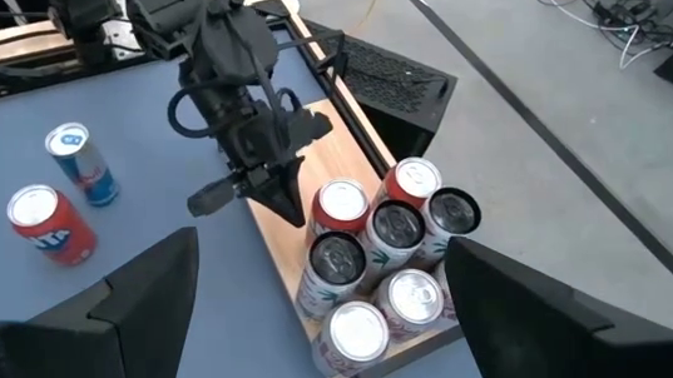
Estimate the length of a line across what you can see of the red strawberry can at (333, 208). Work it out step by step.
Physical size ≈ 6.3 cm
Opposite edges: (310, 214), (367, 202)
Apparent size = sqrt((367 - 310)^2 + (214 - 202)^2) = 58 px
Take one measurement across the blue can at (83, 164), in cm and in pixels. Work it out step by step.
Physical size ≈ 5.1 cm
Opposite edges: (67, 177), (98, 153)
Apparent size = sqrt((98 - 67)^2 + (177 - 153)^2) = 39 px
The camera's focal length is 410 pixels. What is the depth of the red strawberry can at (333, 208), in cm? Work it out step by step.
Distance = focal length * physical size / apparent size = 410 * 6.3 / 58 = 44.5 cm
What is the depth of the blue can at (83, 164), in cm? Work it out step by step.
Distance = focal length * physical size / apparent size = 410 * 5.1 / 39 = 53.6 cm
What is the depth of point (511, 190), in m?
1.764
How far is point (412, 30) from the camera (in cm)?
237.6
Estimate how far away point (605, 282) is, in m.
1.545
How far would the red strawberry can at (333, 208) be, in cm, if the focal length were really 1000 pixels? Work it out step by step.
Distance = focal length * physical size / apparent size = 1000 * 6.3 / 58 = 108.6 cm
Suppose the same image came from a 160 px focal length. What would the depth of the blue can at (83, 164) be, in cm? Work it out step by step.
Distance = focal length * physical size / apparent size = 160 * 5.1 / 39 = 20.9 cm
